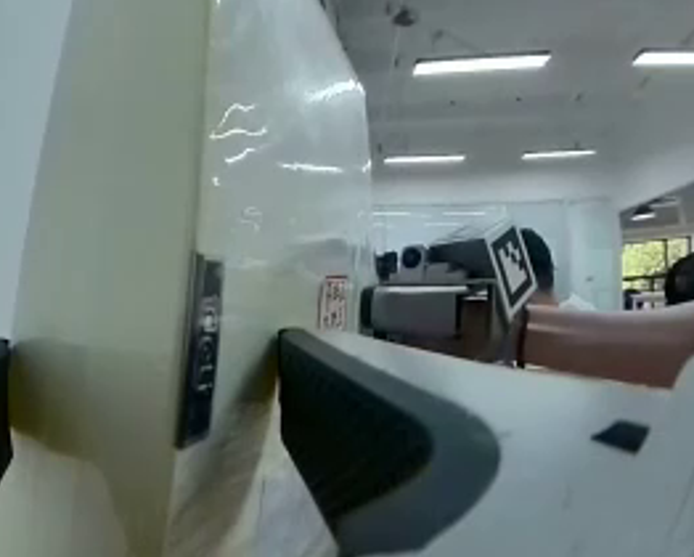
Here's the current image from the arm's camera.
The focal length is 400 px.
Please tell me the depth of pixel (x=406, y=104) as seen from the camera. Measure in cm. Depth: 547.7 centimeters.
Pixel (x=162, y=327) or pixel (x=422, y=11): which one is farther away from the camera? Pixel (x=422, y=11) is farther.
Pixel (x=107, y=234) — depth (cm)? That's 8.6 centimeters.
Of pixel (x=157, y=46) and pixel (x=19, y=62), which lies nearer to the camera? Pixel (x=157, y=46) is in front.
1000 centimeters — is pixel (x=411, y=152) closer than that to the camera? (Y/N) Y
